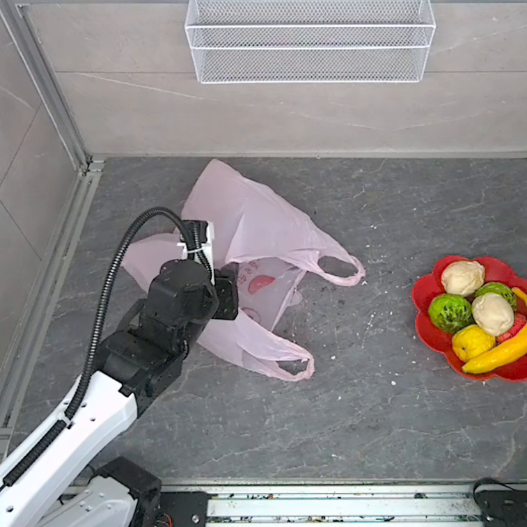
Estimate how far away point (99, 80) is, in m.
1.101
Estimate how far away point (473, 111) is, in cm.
116.8
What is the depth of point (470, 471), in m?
0.797
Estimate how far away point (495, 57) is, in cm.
106.6
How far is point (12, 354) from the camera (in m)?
0.971
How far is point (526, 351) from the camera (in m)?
0.850
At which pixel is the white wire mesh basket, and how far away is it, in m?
(235, 44), 0.955 m
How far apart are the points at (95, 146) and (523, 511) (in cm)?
113.1
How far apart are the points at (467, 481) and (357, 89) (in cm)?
78.0
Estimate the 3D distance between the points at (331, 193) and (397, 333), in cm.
36.0
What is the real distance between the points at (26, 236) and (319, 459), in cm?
71.7
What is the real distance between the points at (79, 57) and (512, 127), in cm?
98.7
